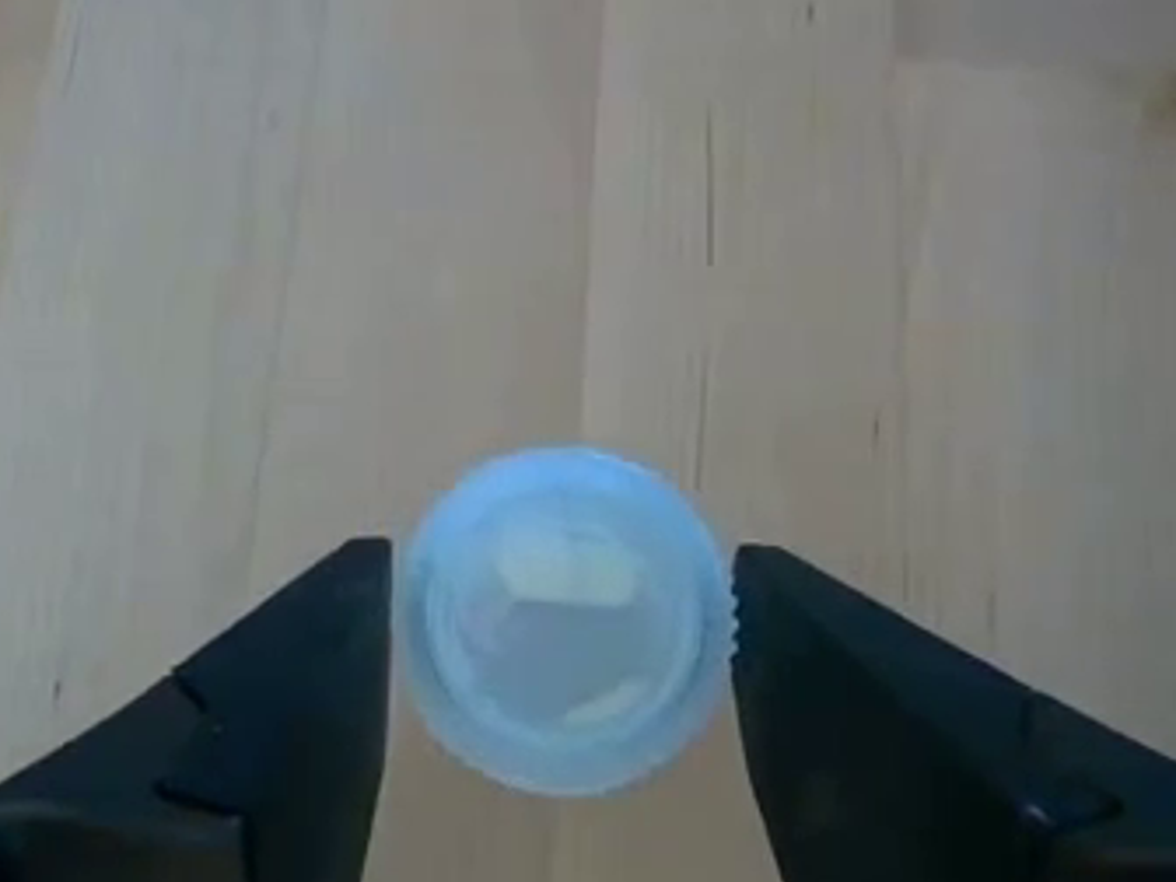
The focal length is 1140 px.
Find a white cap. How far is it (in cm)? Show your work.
Pixel: (568, 596)
Edge pixels: (565, 449), (565, 796)
Size in the image = 796 - 449 = 347 px
Actual size ~ 3.1 cm
Depth = focal length * actual size / size in the image = 1140 * 3.1 / 347 = 10.2 cm
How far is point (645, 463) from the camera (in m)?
0.167
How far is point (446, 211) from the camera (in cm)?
18.0
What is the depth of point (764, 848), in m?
0.151
